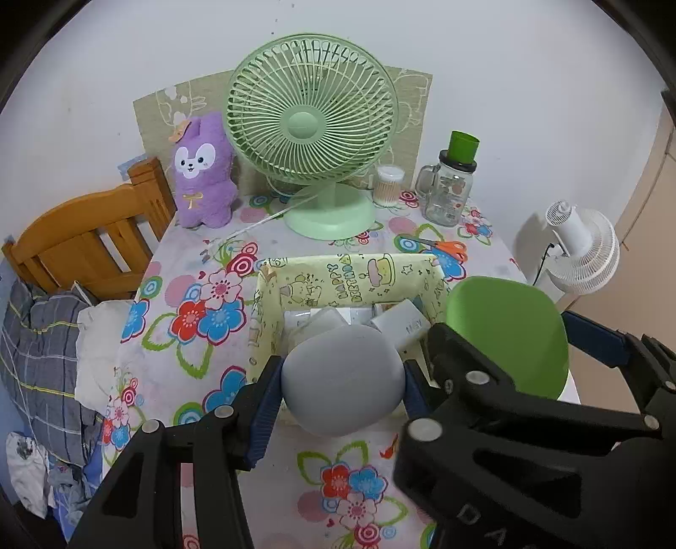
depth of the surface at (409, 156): 19.7 inches
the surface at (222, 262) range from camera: 15.8 inches
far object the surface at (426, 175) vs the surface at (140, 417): the surface at (426, 175)
